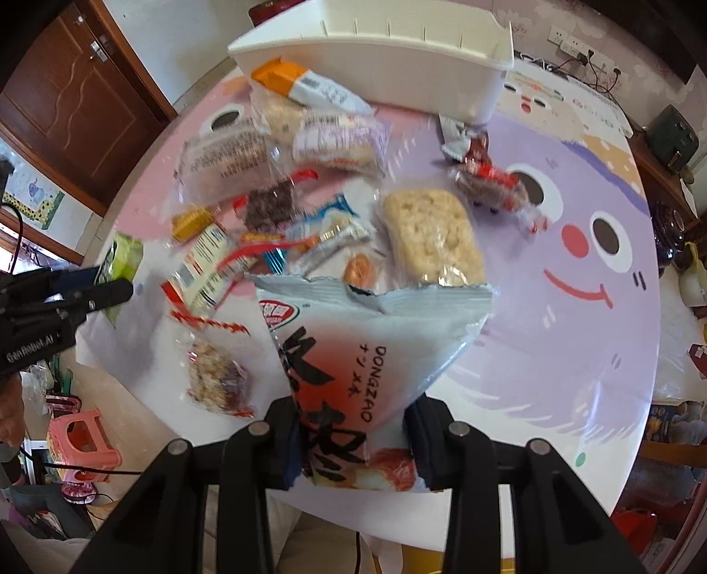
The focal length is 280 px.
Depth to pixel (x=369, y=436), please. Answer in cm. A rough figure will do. 8 centimeters
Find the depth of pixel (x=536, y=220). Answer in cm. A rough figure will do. 17 centimeters
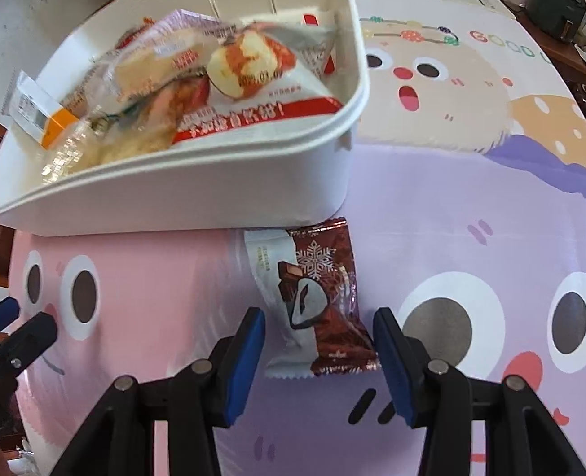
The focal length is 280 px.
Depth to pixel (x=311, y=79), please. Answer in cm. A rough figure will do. 10 centimeters
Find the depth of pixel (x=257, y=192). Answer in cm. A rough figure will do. 9 centimeters
